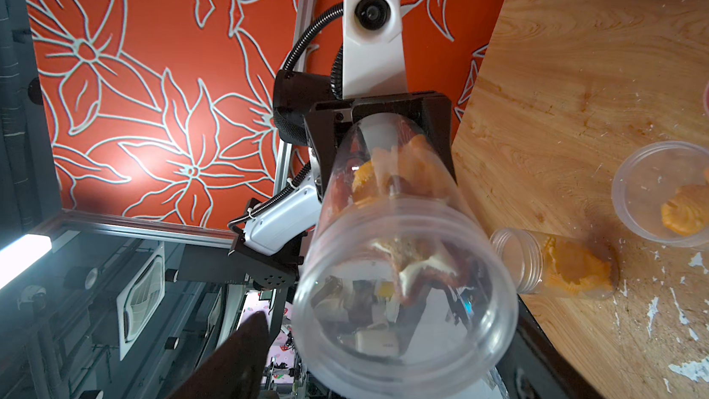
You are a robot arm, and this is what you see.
- Is the fingertip distance to the emptied jar at (553, 267) shorter than 70 centimetres?
- yes
